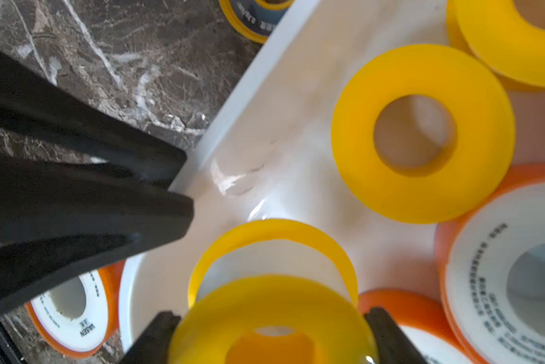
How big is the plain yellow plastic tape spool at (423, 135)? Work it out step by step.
Physical size: about 5.6 cm
Endpoints: (400, 48), (445, 219)
Size in the image = sqrt((445 - 400)^2 + (219 - 48)^2) = 177 px
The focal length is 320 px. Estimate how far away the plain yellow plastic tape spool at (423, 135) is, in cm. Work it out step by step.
Depth = focal length * physical size / size in the image = 320 * 5.6 / 177 = 10.1 cm
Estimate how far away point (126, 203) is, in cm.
8.0
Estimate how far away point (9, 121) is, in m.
0.076
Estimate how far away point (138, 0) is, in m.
0.179
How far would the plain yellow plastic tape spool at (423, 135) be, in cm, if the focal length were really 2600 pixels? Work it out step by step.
Depth = focal length * physical size / size in the image = 2600 * 5.6 / 177 = 82.3 cm
